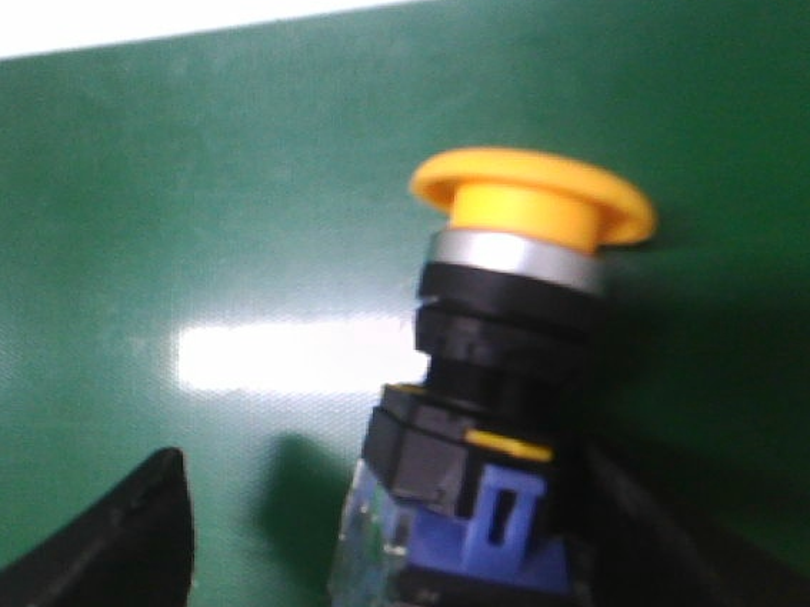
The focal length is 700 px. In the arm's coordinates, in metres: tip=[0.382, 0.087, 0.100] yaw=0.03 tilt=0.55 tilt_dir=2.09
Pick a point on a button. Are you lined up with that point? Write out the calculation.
Button: pixel (492, 436)
Spot straight below the gripper: (390, 498)
Gap right in the image ≈ 0.019 m
Gap up in the image ≈ 0.011 m
Image right, in the arm's axes = (cos(yaw), sin(yaw)) = (cos(0.03), sin(0.03)) = (1.000, 0.030)
Image up, in the arm's axes = (-sin(yaw), cos(yaw)) = (-0.030, 1.000)
Move = gap right × image right + gap up × image up = 0.019 × (1.000, 0.030) + 0.011 × (-0.030, 1.000) = (0.019, 0.012) m
New position = tip + move = (0.382, 0.087) + (0.019, 0.012) = (0.401, 0.099) m
Length of the move = √(0.019² + 0.012²) = 0.022 m
Lined up (within 0.02 m)? 0.022 ≥ 0.02, so no
